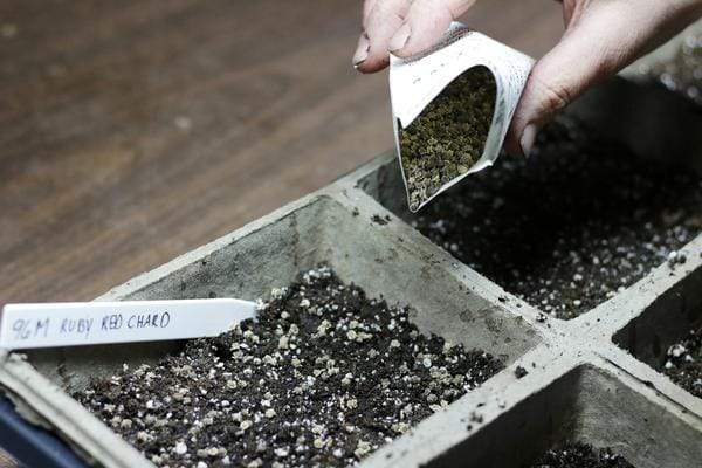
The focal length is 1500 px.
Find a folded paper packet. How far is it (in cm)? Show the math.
Pixel: (446, 71)
Opposite edges: (401, 170), (493, 41)
Apparent span = √((493 − 401)² + (170 − 41)²) = 158 px
Actual span ≈ 6.1 cm
Distance = focal length × actual span / apparent span = 1500 × 6.1 / 158 = 57.9 cm
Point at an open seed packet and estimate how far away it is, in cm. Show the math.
Pixel: (453, 109)
Opposite edges: (411, 210), (488, 39)
Apparent span = √((488 − 411)² + (210 − 39)²) = 188 px
Actual span ≈ 7.5 cm
Distance = focal length × actual span / apparent span = 1500 × 7.5 / 188 = 59.8 cm
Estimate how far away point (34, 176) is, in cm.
75.1
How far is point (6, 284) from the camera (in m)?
0.679
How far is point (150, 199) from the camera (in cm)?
74.3
